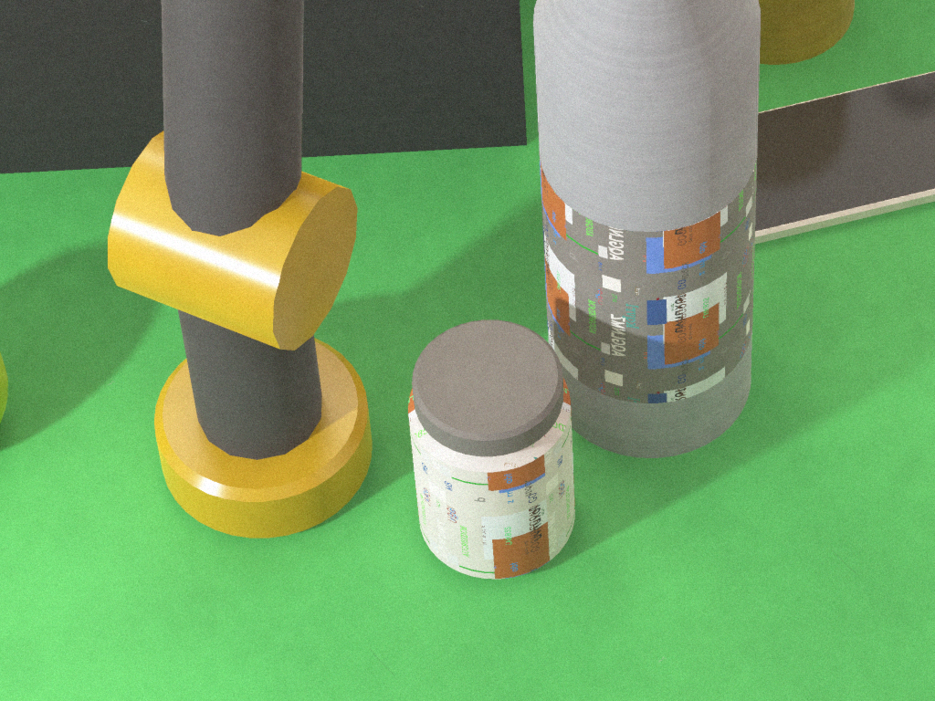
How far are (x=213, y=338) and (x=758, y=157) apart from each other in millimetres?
311

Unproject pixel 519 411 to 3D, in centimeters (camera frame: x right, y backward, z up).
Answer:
(2.1, -143.2, -2.4)

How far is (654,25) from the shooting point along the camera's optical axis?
1.344 m

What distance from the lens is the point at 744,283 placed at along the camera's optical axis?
1.482 metres

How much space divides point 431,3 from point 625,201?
208mm

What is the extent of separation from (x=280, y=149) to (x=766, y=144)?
0.332m

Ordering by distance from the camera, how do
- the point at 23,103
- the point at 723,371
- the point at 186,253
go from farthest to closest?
the point at 23,103, the point at 723,371, the point at 186,253

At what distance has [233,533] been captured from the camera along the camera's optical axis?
1522 millimetres

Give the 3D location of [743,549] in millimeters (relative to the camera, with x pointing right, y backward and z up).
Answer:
(117, -1511, -84)

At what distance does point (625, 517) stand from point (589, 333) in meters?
0.089

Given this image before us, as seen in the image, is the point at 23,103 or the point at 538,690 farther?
the point at 23,103

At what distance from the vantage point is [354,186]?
5.387 feet

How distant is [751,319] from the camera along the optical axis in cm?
152.2

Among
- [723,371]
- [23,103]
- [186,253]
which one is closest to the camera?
[186,253]

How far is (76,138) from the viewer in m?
1.638

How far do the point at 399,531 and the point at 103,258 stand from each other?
0.675 feet

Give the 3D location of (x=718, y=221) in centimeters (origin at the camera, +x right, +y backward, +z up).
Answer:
(10.0, -142.8, 5.2)

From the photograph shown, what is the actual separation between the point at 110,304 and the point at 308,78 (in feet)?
0.444

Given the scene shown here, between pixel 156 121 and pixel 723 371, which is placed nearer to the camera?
pixel 723 371

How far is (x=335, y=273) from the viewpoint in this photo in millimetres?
1442

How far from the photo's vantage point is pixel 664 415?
1518 mm

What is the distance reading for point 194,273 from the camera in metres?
1.404

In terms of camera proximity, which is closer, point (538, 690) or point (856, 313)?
point (538, 690)
